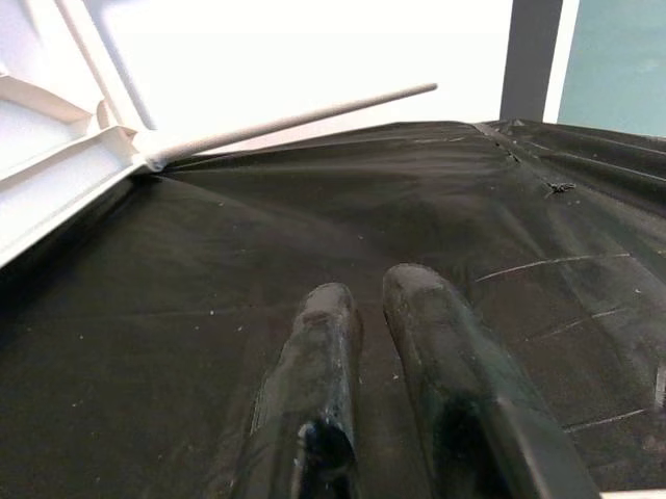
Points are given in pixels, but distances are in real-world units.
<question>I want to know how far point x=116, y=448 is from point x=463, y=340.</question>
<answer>about 16.8 cm</answer>
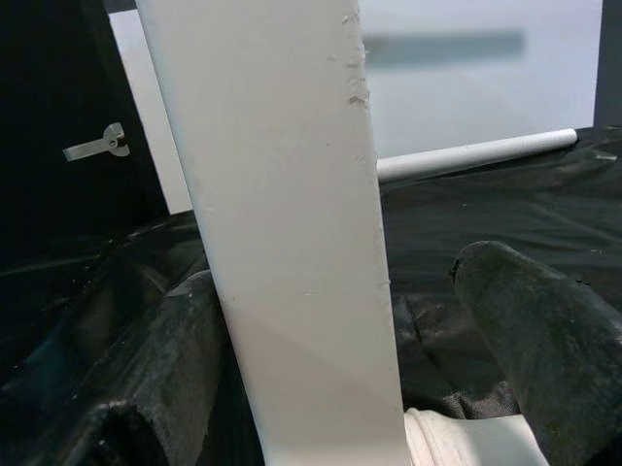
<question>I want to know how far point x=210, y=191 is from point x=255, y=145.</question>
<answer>about 1.2 cm</answer>
